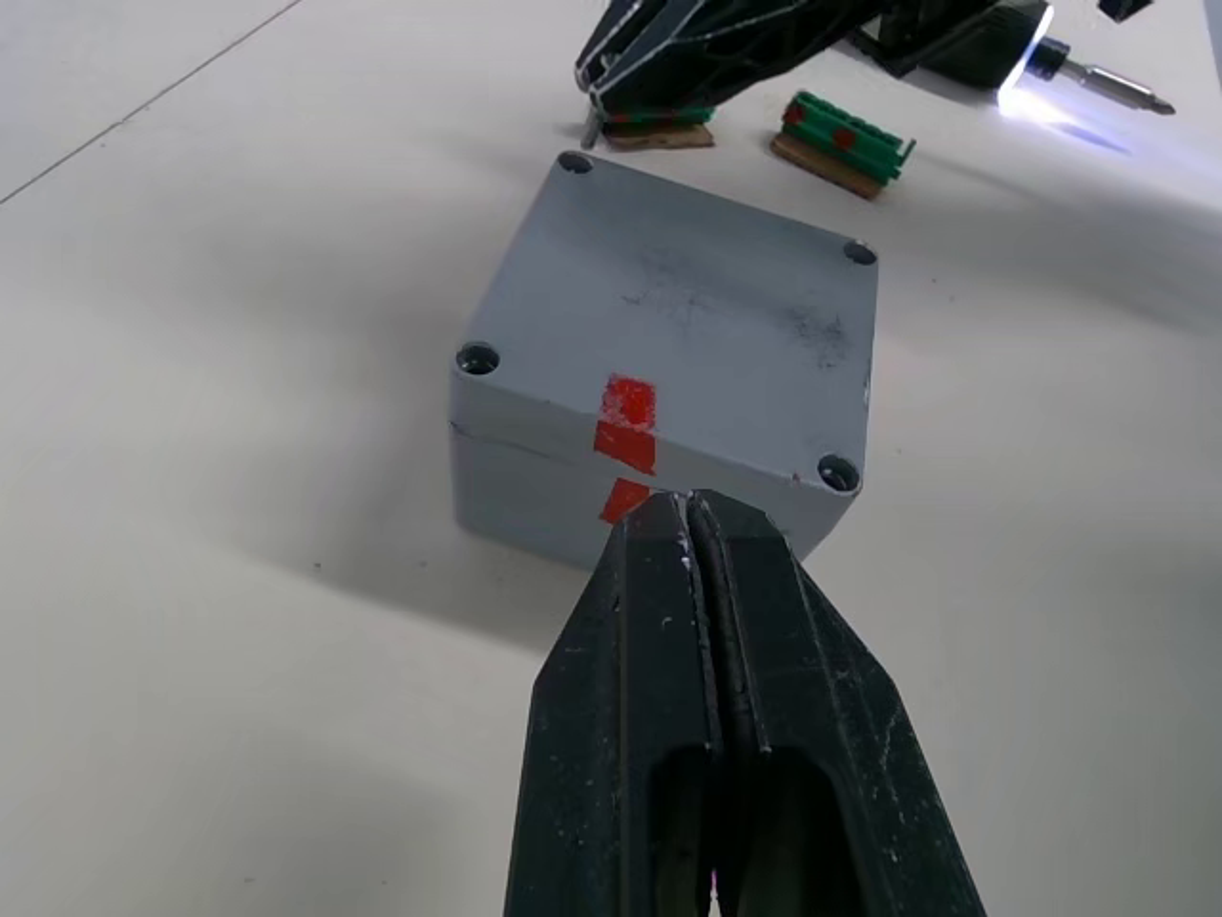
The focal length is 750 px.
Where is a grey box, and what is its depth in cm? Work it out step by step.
Location: (732, 310)
Edges: (470, 325), (864, 449)
Size in the image = √((864 - 470)² + (449 - 325)²) = 413 px
Real size ≈ 7.5 cm
Depth = focal length · real size / size in the image = 750 · 7.5 / 413 = 13.6 cm
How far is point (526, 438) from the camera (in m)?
0.138
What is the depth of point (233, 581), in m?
0.162
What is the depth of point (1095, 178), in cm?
33.5
